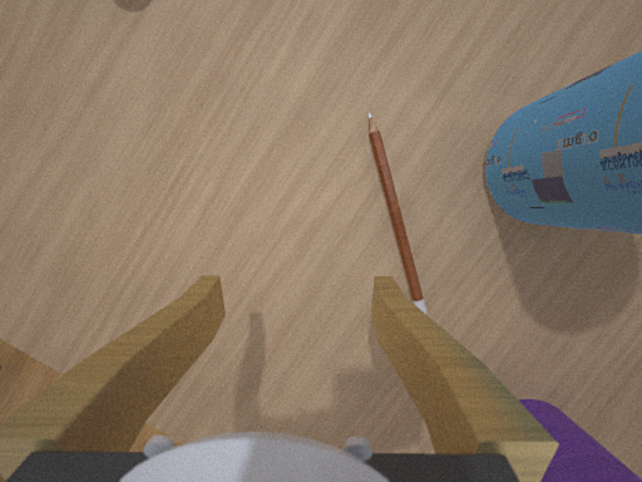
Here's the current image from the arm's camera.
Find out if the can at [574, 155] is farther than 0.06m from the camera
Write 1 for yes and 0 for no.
1
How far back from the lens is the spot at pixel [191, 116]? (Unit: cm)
17.0cm
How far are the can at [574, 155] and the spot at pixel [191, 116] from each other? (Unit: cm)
19.3cm
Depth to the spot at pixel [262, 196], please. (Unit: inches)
7.0in
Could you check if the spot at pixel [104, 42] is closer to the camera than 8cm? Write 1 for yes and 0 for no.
0
